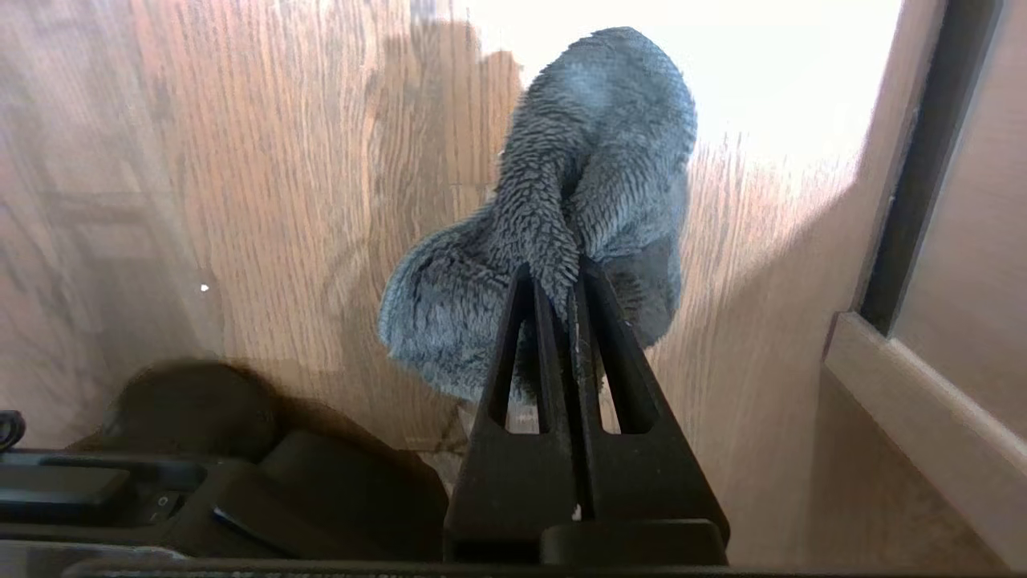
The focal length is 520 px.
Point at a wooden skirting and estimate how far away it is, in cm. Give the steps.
Location: (923, 418)
Opposite edges: (911, 462), (975, 402)
Span in the image = sqrt((975 - 911)^2 + (462 - 402)^2) = 88 px
True span ≈ 6.5 cm
Distance = focal length * true span / span in the image = 520 * 6.5 / 88 = 38.4 cm
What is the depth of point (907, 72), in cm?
41.2
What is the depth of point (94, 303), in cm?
52.1
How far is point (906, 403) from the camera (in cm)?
39.5
